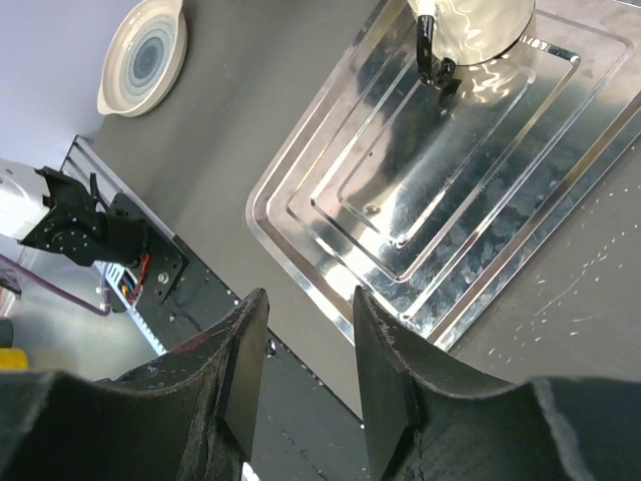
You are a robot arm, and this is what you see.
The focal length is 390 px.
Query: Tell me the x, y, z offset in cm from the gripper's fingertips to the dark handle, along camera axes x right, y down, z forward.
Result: (9.6, -15.8, 16.6)
